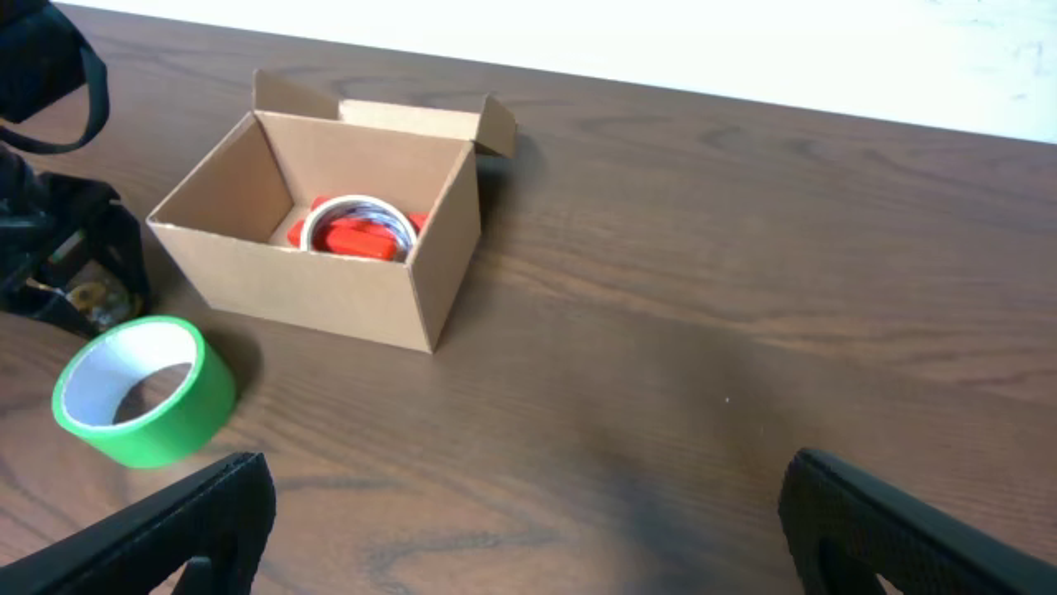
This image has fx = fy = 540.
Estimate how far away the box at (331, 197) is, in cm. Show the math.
Real size ≈ 22.0 cm
Opposite edges: (193, 169), (479, 228)
Size in the image = √((479 − 193)² + (228 − 169)²) = 292 px
Depth = focal length × real size / size in the image = 540 × 22.0 / 292 = 40.7 cm
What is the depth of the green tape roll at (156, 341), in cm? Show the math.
Real size ≈ 9.8 cm
Opposite edges: (99, 338), (187, 453)
Size in the image = √((187 − 99)² + (453 − 338)²) = 145 px
Depth = focal length × real size / size in the image = 540 × 9.8 / 145 = 36.5 cm
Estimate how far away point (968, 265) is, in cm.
45.6
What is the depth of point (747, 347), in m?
0.406
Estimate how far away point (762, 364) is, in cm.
39.6
